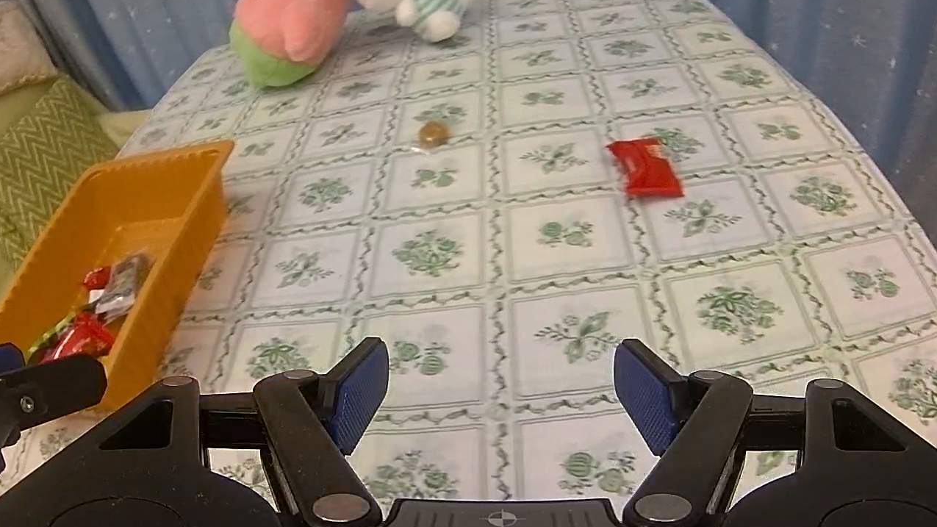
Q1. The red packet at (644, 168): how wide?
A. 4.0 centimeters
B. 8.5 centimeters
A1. A

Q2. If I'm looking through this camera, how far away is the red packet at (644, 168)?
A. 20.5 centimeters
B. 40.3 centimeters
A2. B

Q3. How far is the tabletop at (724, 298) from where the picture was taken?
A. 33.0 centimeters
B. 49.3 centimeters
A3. A

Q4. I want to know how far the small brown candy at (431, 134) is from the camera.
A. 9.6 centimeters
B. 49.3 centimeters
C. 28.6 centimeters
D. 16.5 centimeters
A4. B

